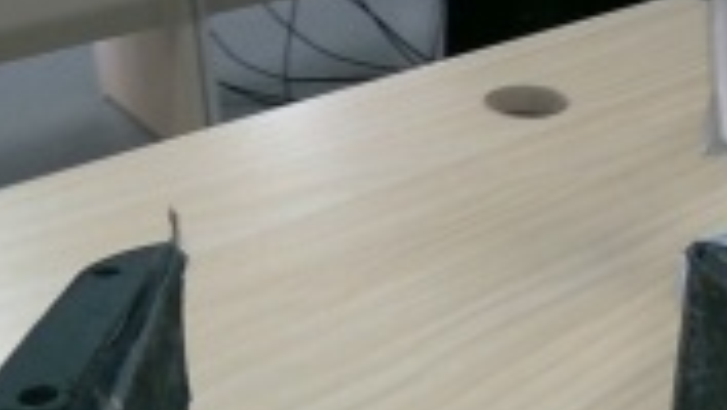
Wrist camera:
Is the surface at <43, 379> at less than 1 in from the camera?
No.
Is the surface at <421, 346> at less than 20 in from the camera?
Yes.
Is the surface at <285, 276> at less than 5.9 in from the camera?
No.
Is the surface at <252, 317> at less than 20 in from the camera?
Yes.
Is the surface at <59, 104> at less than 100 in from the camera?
Yes.
